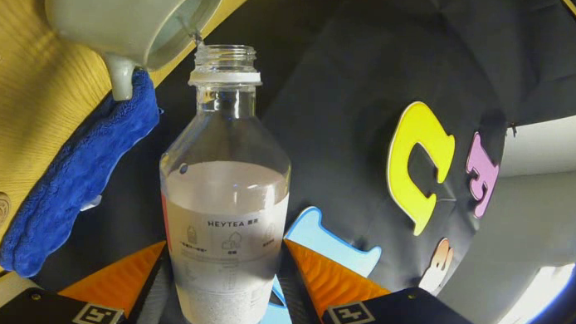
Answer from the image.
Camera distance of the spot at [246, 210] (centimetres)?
That's 9.9 centimetres.
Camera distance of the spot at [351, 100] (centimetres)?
That's 52.5 centimetres.
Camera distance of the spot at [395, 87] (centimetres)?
That's 58.7 centimetres.
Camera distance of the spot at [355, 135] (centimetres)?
That's 53.0 centimetres.
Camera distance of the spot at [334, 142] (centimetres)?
That's 50.8 centimetres.
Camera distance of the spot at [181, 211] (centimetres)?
That's 9.8 centimetres.
